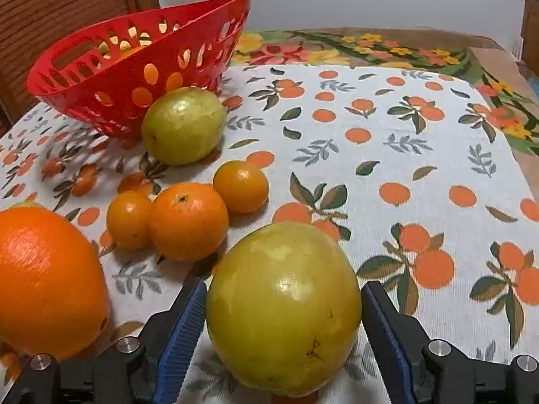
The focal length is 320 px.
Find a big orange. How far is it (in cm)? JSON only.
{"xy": [189, 215], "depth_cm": 15.8}
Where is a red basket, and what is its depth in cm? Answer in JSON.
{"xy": [107, 71], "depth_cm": 17.8}
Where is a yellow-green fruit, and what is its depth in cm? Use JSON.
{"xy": [284, 307], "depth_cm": 9.5}
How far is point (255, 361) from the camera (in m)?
0.093
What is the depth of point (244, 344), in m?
0.094
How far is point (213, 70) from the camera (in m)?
0.260
